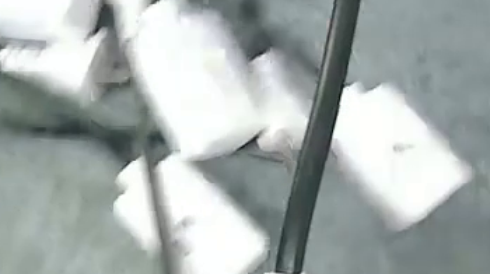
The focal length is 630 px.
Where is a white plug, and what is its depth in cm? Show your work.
Location: (189, 65)
Edges: (155, 3), (232, 151)
Span in pixels = √((232 − 155)² + (151 − 3)²) = 167 px
True span ≈ 5.9 cm
Depth = focal length × true span / span in pixels = 630 × 5.9 / 167 = 22.3 cm
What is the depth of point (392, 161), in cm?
23.3
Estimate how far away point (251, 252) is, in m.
0.215
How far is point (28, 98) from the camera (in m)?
0.237
